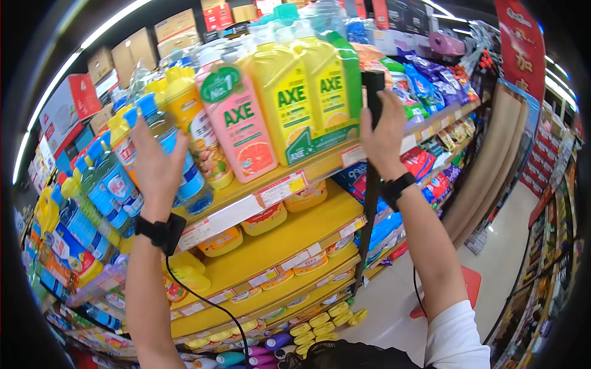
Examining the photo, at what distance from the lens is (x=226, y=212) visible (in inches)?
12.36

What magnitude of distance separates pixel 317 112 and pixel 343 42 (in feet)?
0.51

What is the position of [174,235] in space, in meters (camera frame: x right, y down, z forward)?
(-0.209, 0.074, 0.255)

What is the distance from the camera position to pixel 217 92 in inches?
9.06

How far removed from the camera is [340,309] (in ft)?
3.72

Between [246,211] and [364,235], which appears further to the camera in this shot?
[364,235]

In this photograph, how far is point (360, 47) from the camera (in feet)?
1.30

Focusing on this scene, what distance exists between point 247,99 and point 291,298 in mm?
748

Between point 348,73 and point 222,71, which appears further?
point 348,73

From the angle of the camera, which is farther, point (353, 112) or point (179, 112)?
point (353, 112)

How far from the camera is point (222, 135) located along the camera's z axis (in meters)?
0.27

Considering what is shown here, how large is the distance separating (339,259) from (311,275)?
0.14m

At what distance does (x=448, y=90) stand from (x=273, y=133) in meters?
0.83

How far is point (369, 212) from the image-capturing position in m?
0.58

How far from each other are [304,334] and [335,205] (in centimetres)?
99.0

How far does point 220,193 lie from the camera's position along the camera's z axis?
34.0 cm

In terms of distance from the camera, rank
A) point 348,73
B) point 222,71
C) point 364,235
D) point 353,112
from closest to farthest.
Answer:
point 222,71
point 348,73
point 353,112
point 364,235

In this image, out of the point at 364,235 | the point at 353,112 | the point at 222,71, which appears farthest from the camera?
the point at 364,235

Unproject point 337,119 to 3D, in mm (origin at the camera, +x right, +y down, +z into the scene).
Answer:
(68, -135, 339)

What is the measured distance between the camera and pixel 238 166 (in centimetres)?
31.0

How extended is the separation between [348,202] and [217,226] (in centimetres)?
42.3

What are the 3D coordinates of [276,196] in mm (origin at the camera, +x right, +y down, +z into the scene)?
(-45, 10, 343)

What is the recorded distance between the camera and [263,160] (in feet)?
1.08
